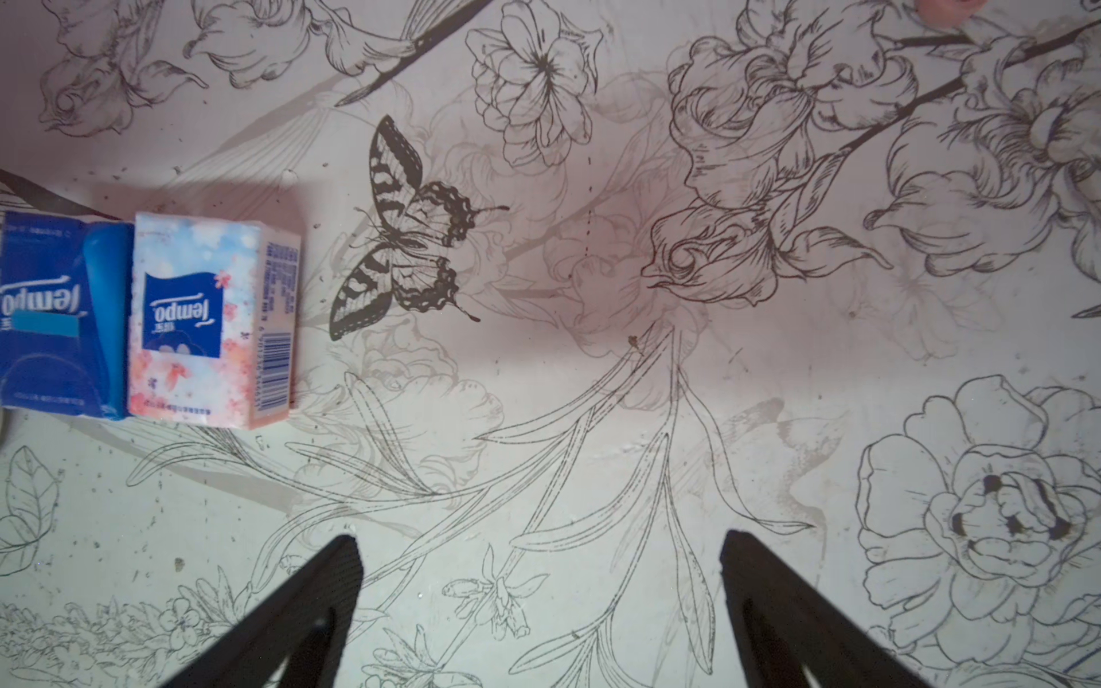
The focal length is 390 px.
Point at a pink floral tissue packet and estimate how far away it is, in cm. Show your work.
Location: (215, 270)
Edge pixels: (204, 424), (218, 220)
Size in pixels = √((218 − 204)² + (424 − 220)²) = 204 px
Real size ≈ 7.2 cm
Depth = focal length × real size / size in pixels = 390 × 7.2 / 204 = 13.8 cm
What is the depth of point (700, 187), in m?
0.155
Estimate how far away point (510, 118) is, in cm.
16.1
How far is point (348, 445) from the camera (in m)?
0.172
